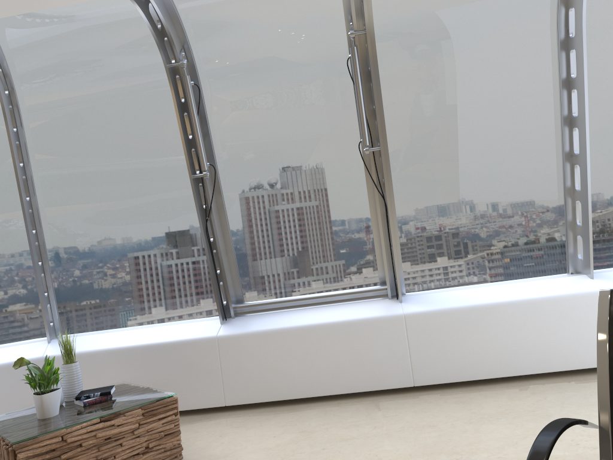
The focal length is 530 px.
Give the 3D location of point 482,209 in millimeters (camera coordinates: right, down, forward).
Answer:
(1496, -170, 4505)

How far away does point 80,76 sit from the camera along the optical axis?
4.41 meters

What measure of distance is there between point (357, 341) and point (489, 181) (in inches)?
68.0

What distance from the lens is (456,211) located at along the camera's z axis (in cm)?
452

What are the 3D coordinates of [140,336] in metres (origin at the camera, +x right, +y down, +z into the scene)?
(-1.44, 0.92, 4.62)

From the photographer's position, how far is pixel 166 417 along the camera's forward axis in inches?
132

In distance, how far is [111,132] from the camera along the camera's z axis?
15.0 ft

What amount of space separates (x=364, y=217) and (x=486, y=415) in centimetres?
186

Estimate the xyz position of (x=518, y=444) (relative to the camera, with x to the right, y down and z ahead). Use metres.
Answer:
(1.18, 1.19, 2.95)

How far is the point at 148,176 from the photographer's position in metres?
4.63

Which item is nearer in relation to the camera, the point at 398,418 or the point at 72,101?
the point at 398,418

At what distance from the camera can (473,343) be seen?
4.16 metres

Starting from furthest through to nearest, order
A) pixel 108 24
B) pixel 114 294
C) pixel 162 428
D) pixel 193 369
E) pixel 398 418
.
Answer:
pixel 114 294 > pixel 193 369 > pixel 108 24 > pixel 398 418 > pixel 162 428

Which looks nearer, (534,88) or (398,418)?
(398,418)

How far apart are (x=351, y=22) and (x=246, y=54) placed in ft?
2.87

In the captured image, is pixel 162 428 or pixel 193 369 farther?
pixel 193 369

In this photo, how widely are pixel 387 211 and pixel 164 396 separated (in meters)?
2.17

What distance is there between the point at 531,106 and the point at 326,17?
1783mm

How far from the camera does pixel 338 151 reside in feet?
14.7

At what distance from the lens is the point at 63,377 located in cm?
361

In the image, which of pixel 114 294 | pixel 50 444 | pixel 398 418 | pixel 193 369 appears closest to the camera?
pixel 50 444

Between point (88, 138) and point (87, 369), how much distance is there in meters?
1.97

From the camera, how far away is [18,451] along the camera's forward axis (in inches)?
110
